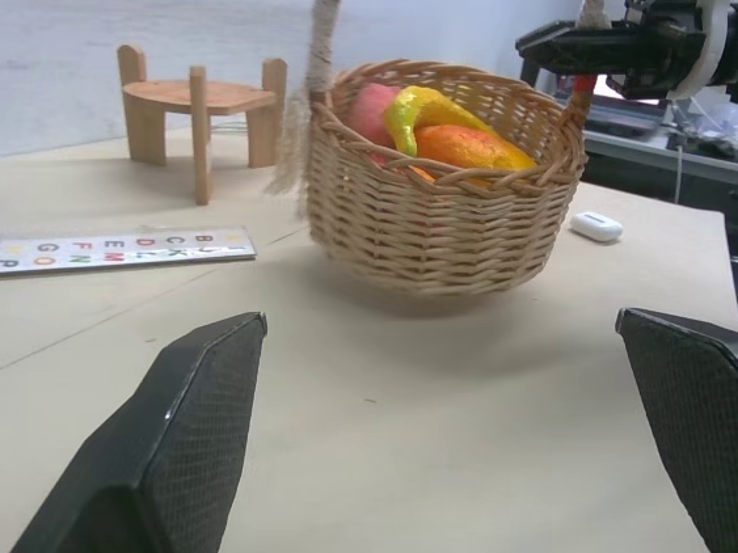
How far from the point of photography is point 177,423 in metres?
0.063

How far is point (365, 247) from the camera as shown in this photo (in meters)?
0.346

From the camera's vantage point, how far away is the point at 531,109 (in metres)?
0.416

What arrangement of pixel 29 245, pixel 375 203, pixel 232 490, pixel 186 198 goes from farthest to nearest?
pixel 186 198 → pixel 29 245 → pixel 375 203 → pixel 232 490

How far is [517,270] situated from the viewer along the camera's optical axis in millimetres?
365

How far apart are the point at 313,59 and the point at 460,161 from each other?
11.7cm

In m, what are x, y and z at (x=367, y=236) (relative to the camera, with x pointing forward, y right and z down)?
(0.341, -0.001, -0.026)

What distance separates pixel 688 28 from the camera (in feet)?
1.025

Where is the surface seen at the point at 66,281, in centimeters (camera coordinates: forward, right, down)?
(38.4, -22.2, 0.4)

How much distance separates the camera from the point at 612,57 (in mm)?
324

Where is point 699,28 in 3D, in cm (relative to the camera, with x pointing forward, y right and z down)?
(31.3, 20.3, -15.3)

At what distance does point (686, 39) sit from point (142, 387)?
0.362m

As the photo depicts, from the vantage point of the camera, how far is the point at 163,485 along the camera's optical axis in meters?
0.059

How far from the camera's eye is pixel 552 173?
327mm

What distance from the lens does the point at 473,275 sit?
1.141 ft

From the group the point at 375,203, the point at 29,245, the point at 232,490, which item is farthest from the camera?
the point at 29,245

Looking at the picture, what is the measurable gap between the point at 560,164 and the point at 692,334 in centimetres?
27.8

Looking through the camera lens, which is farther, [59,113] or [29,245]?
[59,113]

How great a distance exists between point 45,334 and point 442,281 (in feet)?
0.831

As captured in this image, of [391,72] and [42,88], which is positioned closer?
[391,72]

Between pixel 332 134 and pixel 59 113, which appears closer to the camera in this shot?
pixel 332 134

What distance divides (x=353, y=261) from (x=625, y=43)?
0.222 meters
